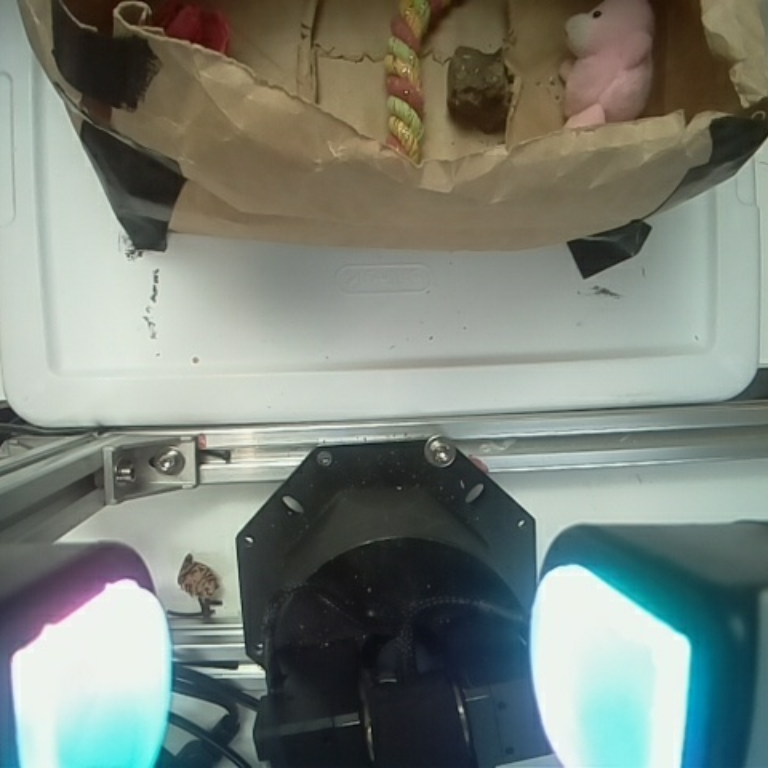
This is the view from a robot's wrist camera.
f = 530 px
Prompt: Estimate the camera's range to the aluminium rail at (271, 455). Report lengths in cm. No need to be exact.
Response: ~30 cm.

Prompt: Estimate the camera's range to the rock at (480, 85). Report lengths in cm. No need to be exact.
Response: ~26 cm.

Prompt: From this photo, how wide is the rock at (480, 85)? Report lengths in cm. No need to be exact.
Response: ~3 cm.

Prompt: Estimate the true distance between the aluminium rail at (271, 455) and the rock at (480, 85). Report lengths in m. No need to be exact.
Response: ~0.22 m.

